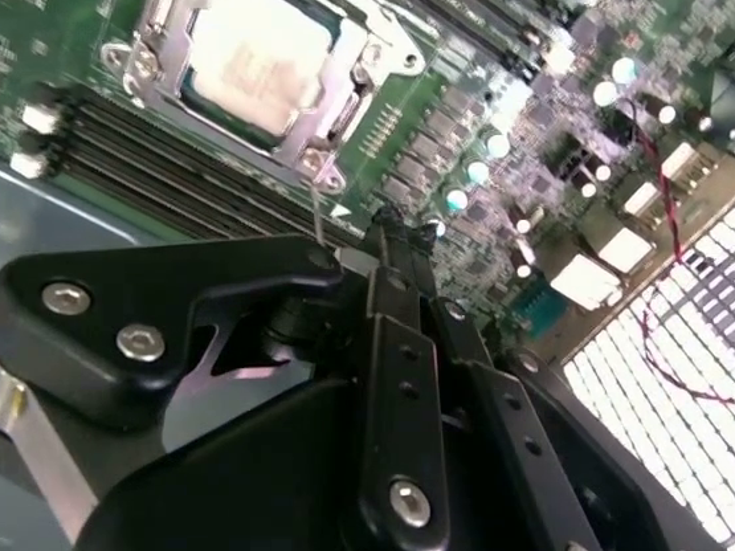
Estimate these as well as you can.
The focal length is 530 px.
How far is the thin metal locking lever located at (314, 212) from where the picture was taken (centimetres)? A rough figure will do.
22cm

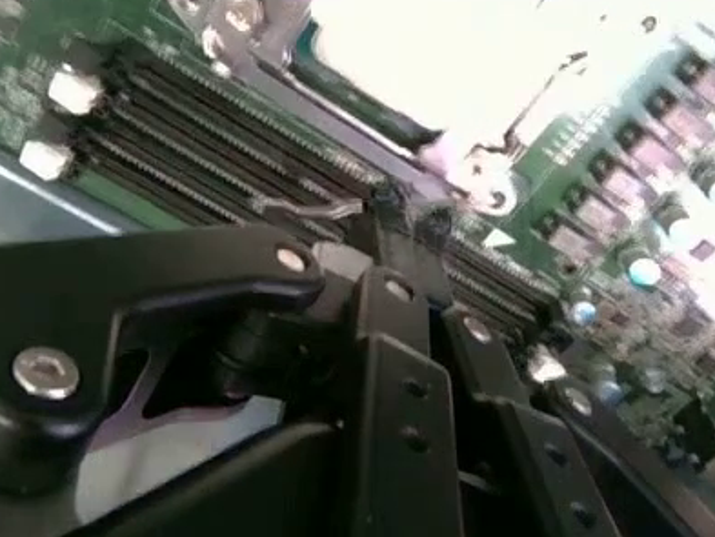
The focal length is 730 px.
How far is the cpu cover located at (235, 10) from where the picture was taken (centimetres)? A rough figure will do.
17cm

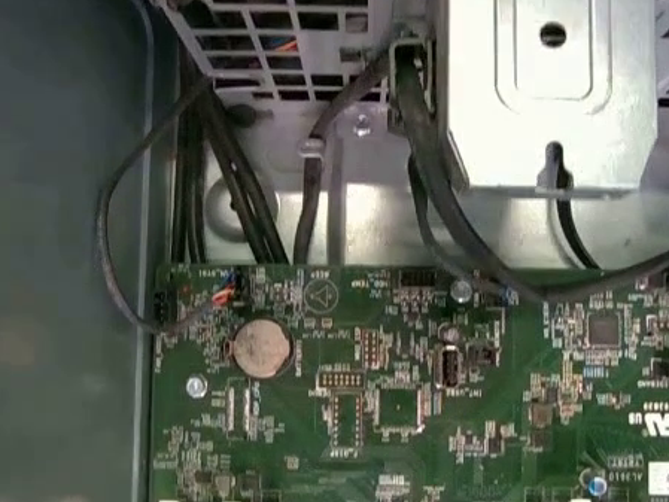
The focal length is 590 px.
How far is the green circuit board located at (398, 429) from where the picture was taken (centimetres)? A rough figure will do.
21cm

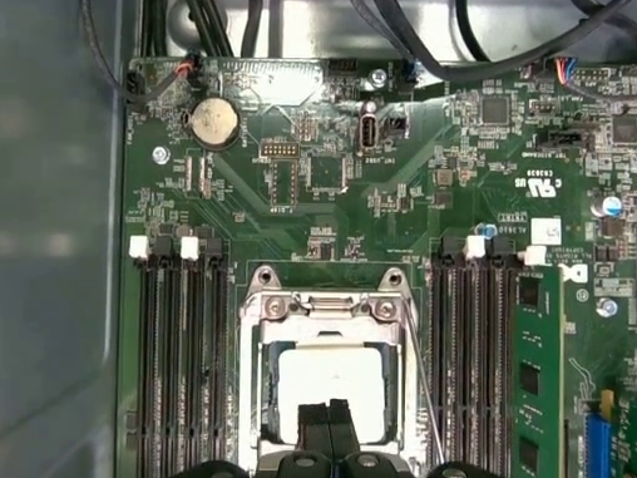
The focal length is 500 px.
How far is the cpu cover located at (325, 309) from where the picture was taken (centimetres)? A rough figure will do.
21cm

